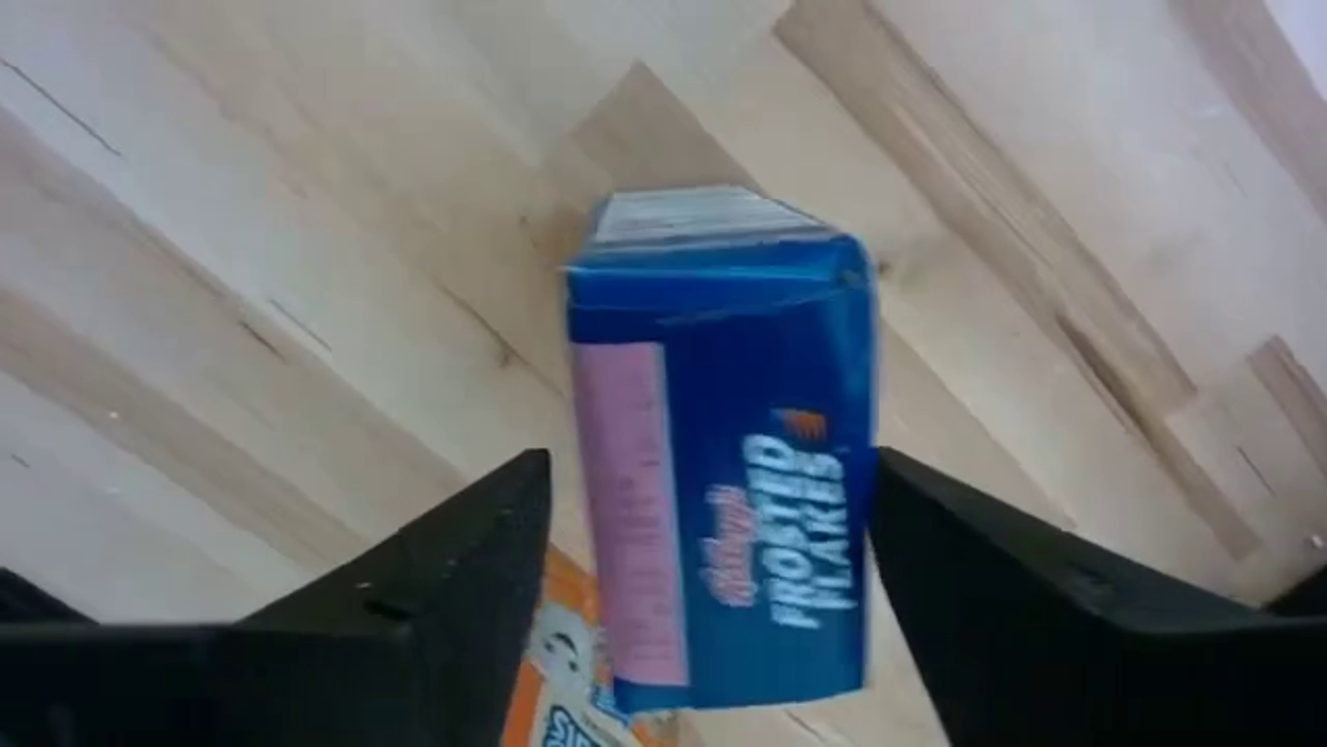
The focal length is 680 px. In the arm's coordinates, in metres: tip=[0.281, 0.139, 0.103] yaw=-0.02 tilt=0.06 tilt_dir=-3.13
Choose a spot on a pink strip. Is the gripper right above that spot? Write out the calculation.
Pink strip: pixel (618, 370)
Where the gripper would land: (725, 484)
Error right in the image ≈ -0.015 m
Error up in the image ≈ 0.024 m
Image right, in the arm's axes = (cos(yaw), sin(yaw)) = (cos(-0.02), sin(-0.02)) = (1.000, -0.020)
Image up, in the arm's axes = (-sin(yaw), cos(yaw)) = (0.020, 1.000)
Move = error right × image right + error up × image up = -0.015 × (1.000, -0.020) + 0.024 × (0.020, 1.000) = (-0.015, 0.024) m
New position = tip + move = (0.281, 0.139) + (-0.015, 0.024) = (0.266, 0.163) m
Length of the move = √((-0.015)² + 0.024²) = 0.028 m
Lined up (within 0.02 m)? 0.028 ≥ 0.02, so no
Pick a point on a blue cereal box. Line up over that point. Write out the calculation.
Blue cereal box: pixel (720, 293)
Where the gripper would land: (725, 484)
Error right in the image ≈ -0.002 m
Error up in the image ≈ 0.034 m
Image right, in the arm's axes = (cos(yaw), sin(yaw)) = (cos(-0.02), sin(-0.02)) = (1.000, -0.020)
Image up, in the arm's axes = (-sin(yaw), cos(yaw)) = (0.020, 1.000)
Move = error right × image right + error up × image up = -0.002 × (1.000, -0.020) + 0.034 × (0.020, 1.000) = (-0.001, 0.034) m
New position = tip + move = (0.281, 0.139) + (-0.001, 0.034) = (0.280, 0.173) m
Length of the move = √((-0.001)² + 0.034²) = 0.034 m
Lined up before the move (within 0.02 m)? 0.034 ≥ 0.02, so no
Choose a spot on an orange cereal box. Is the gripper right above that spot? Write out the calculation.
Orange cereal box: pixel (565, 714)
Where the gripper would land: (725, 484)
Error right in the image ≈ -0.038 m
Error up in the image ≈ -0.095 m
Image right, in the arm's axes = (cos(yaw), sin(yaw)) = (cos(-0.02), sin(-0.02)) = (1.000, -0.020)
Image up, in the arm's axes = (-sin(yaw), cos(yaw)) = (0.020, 1.000)
Move = error right × image right + error up × image up = -0.038 × (1.000, -0.020) + (-0.095) × (0.020, 1.000) = (-0.040, -0.094) m
New position = tip + move = (0.281, 0.139) + (-0.040, -0.094) = (0.241, 0.045) m
Length of the move = √((-0.040)² + (-0.094)²) = 0.102 m
Lined up (within 0.02 m)? 0.102 ≥ 0.02, so no
